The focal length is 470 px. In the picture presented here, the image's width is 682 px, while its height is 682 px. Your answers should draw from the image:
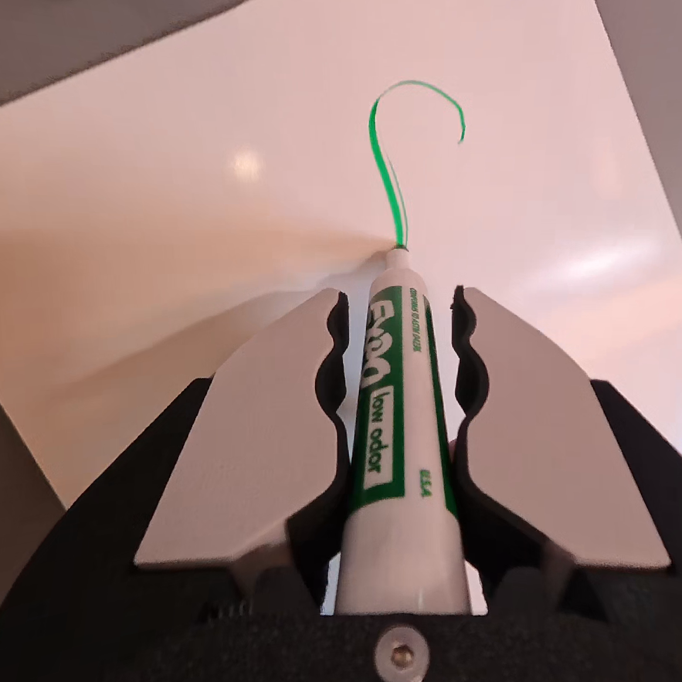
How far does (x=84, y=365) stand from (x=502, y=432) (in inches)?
5.44

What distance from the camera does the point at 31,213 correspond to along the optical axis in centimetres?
15.8

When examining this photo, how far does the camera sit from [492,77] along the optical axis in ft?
0.493

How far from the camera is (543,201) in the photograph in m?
0.155

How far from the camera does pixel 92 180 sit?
15.7cm

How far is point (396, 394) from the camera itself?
8.7cm

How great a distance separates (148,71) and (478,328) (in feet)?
0.425

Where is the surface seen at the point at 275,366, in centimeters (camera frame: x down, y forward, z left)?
(0.5, 10.0, 1.2)

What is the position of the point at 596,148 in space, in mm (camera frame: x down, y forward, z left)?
(-68, 153, -90)

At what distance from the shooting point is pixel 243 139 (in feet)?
0.507

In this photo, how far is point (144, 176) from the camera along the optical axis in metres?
0.156

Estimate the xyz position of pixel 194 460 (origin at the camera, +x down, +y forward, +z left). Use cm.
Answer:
(1.9, 8.1, 2.3)

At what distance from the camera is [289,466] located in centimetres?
7.8

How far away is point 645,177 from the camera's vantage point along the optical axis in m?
0.154
